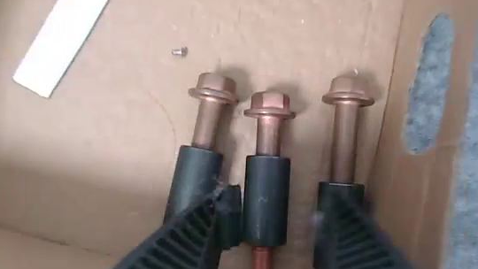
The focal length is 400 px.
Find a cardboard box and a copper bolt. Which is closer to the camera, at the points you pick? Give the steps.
Cardboard box: at (286, 6), depth: about 17.9 cm
Copper bolt: at (347, 93), depth: about 15.8 cm
Compare the depths: 15.8 < 17.9
Closer: copper bolt
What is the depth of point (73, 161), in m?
0.17
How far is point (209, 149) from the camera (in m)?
0.16
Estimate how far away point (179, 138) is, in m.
0.17
